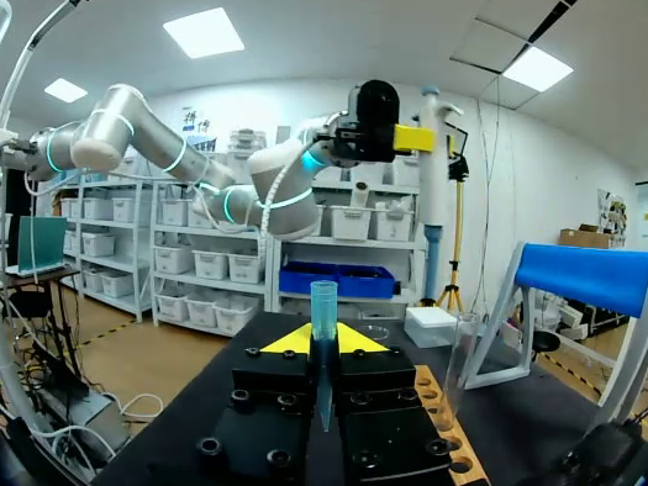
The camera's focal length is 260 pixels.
> Along the viewing direction, how far away is the spot at pixel 146,163? I need it in m.
2.07 metres.
> At what distance from the camera does the spot at pixel 383,94 appear? I need it in m.
0.29 metres.
> need distance the spot at pixel 148,357 to the spot at pixel 106,243
I need it in m.
1.70 metres.
> Give the depth of the spot at pixel 479,88 relative to the camera. I need it in m.
2.05 metres.
> I'm trying to figure out if the spot at pixel 368,258 or the spot at pixel 148,357 is closer to the camera. Which?
The spot at pixel 148,357.
> Hey, which is nearer the camera, the spot at pixel 502,91 or the spot at pixel 106,243?
The spot at pixel 502,91.
